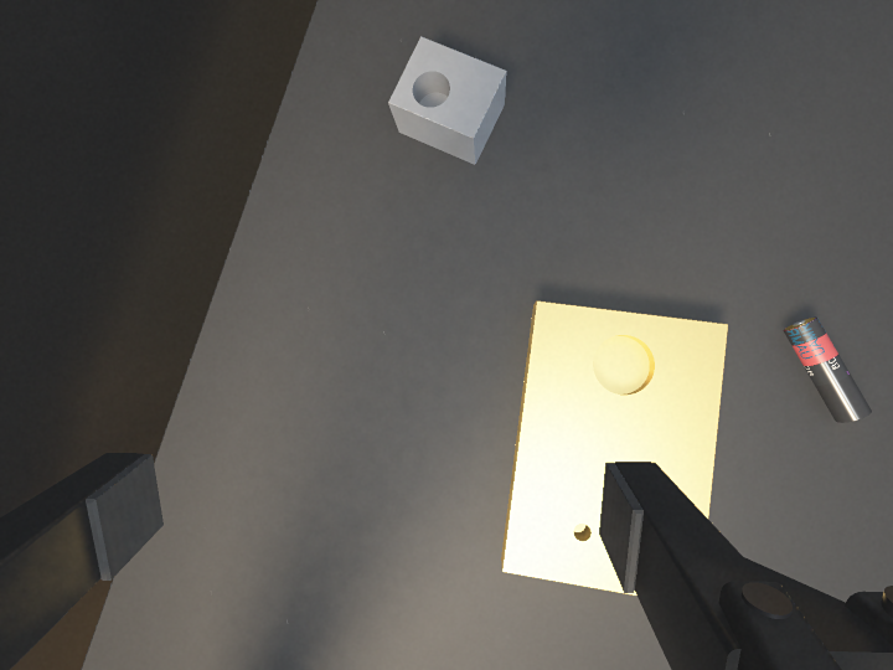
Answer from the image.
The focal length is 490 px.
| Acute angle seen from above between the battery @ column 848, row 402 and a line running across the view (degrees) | 64 |
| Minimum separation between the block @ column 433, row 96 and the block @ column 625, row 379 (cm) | 11.8 |
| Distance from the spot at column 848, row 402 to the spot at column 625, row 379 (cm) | 14.1 |
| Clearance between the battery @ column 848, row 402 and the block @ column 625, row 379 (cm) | 4.4 |
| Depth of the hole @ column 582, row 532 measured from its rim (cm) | 1.9 |
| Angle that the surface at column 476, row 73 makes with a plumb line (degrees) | 90 |
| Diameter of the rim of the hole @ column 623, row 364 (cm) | 4.1 |
